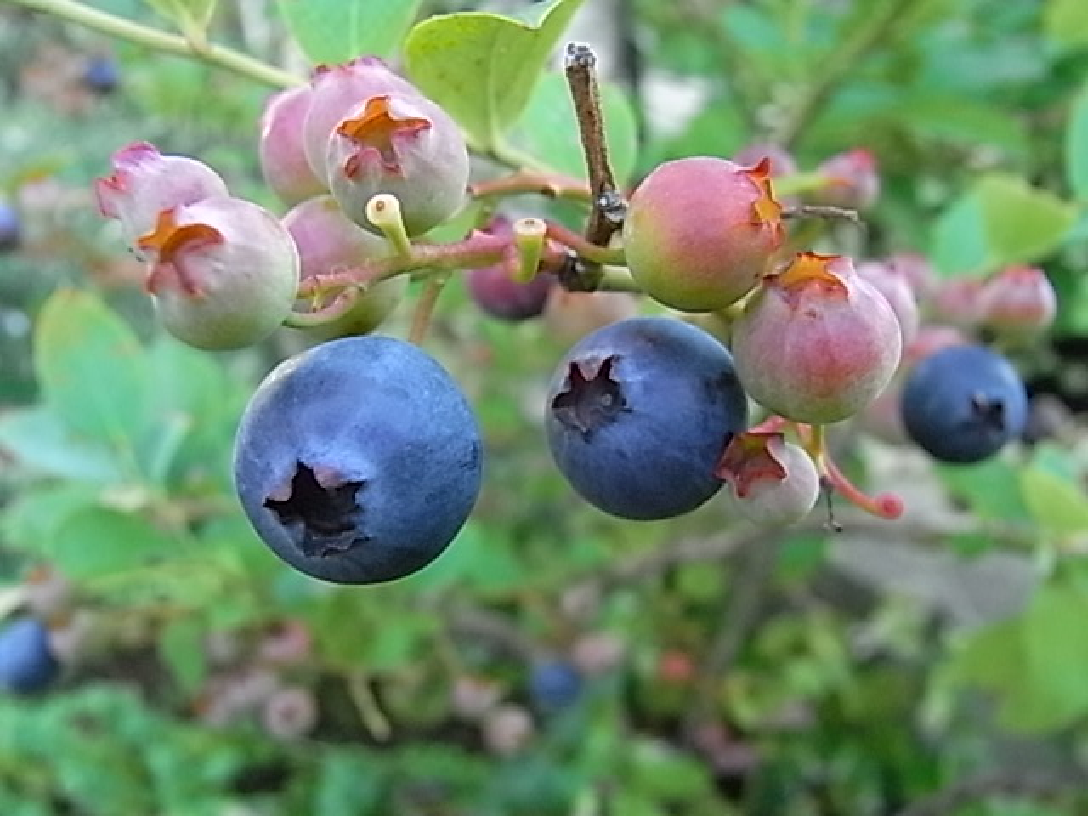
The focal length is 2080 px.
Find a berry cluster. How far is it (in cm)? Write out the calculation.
Location: (614, 391)
Opposite edges: (152, 289), (1022, 385)
Size in pixels = sqrt((1022 - 152)^2 + (385 - 289)^2) = 875 px
Physical size ≈ 5.5 cm
Distance from the camera = focal length * physical size / size in pixels = 2080 * 5.5 / 875 = 13.1 cm
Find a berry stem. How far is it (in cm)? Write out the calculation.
Location: (456, 259)
Opposite edges: (300, 286), (619, 249)
Size in pixels = sqrt((619 - 300)^2 + (286 - 249)^2) = 321 px
Physical size ≈ 2.1 cm
Distance from the camera = focal length * physical size / size in pixels = 2080 * 2.1 / 321 = 13.6 cm
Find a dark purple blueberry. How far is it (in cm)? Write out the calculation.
Location: (357, 459)
Opposite edges: (283, 558), (434, 361)
Size in pixels = sqrt((434 - 283)^2 + (558 - 361)^2) = 248 px
Physical size ≈ 1.5 cm
Distance from the camera = focal length * physical size / size in pixels = 2080 * 1.5 / 248 = 12.6 cm
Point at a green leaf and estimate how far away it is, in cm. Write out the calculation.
Location: (90, 368)
Opposite edges: (56, 291), (128, 447)
Size in pixels = sqrt((128 - 56)^2 + (447 - 291)^2) = 172 px
Physical size ≈ 2.0 cm
Distance from the camera = focal length * physical size / size in pixels = 2080 * 2.0 / 172 = 24.2 cm
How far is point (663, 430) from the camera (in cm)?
13.6
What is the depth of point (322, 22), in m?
0.165
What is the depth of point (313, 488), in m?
0.124
